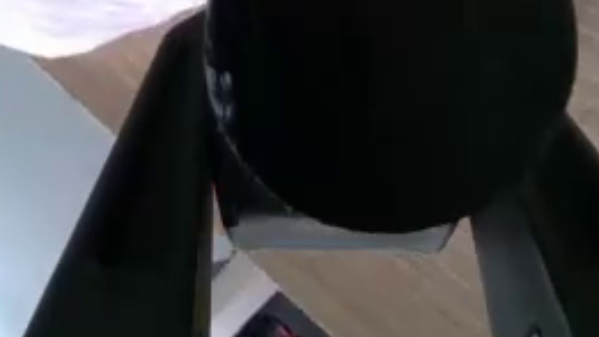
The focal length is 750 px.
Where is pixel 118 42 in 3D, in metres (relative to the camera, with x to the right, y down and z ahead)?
(-0.090, -0.063, 0.367)

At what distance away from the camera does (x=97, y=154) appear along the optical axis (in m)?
1.379

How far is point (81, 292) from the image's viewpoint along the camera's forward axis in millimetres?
83

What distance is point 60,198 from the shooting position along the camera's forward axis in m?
1.396

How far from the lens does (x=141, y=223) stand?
0.091 metres

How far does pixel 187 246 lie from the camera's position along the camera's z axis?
0.089 metres

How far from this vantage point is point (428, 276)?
281mm

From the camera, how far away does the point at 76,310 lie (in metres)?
0.081

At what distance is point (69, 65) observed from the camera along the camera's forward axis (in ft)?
1.254

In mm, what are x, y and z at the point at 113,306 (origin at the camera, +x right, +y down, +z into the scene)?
(-20, 15, 82)

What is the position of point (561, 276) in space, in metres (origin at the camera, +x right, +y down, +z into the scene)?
(0.028, 0.011, 0.083)

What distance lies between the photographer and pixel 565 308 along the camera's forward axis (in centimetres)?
8.0
